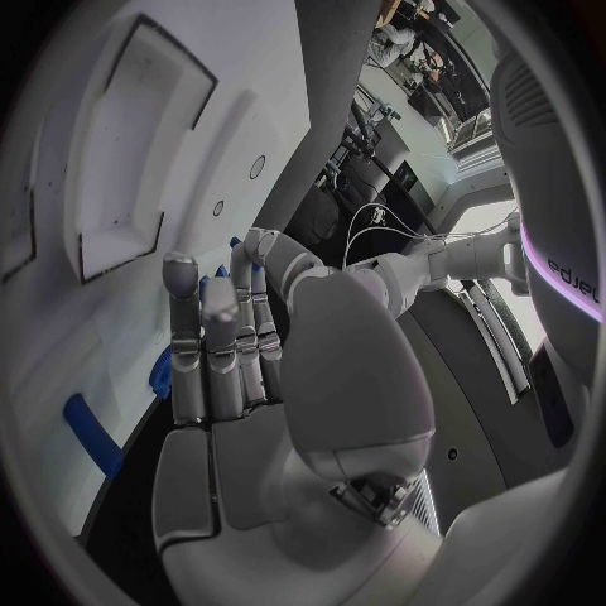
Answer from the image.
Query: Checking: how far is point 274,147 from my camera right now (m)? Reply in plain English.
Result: Point 274,147 lies at roughly 0.14 meters from the camera.
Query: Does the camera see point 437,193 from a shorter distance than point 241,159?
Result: No.
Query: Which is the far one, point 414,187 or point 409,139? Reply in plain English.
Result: From the camera's viewpoint, the farther of point 414,187 and point 409,139 is point 414,187.
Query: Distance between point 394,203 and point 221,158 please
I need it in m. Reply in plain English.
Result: The actual distance between point 394,203 and point 221,158 is close to 3.06 meters.
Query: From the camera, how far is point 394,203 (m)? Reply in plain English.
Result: Point 394,203 appears at a camera distance of 2.36 meters.
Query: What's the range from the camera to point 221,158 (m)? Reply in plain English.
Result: The z-distance from the camera to point 221,158 is 0.09 meters.
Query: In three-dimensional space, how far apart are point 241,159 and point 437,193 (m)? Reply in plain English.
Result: The distance separating point 241,159 and point 437,193 is roughly 3.61 meters.
